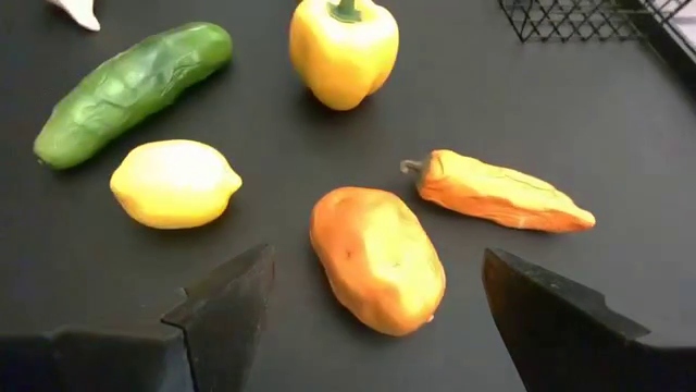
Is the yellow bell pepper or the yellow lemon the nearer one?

yellow lemon

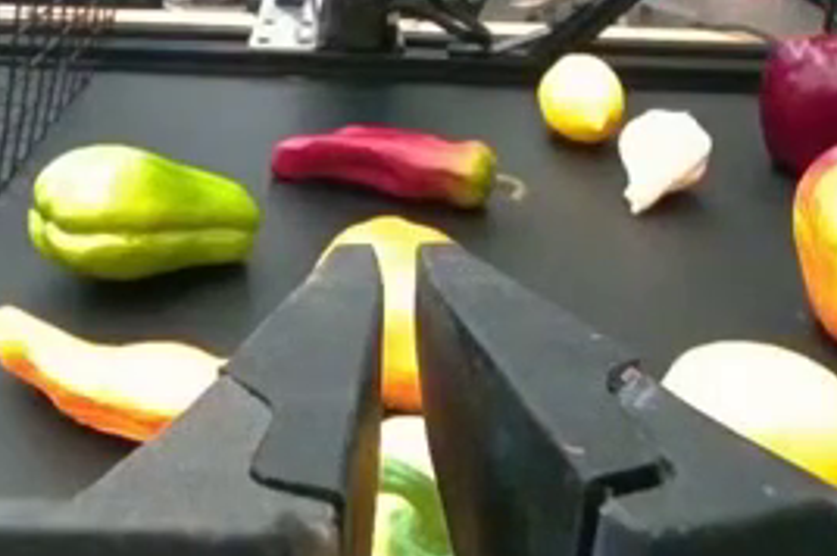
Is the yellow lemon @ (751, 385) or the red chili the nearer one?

yellow lemon

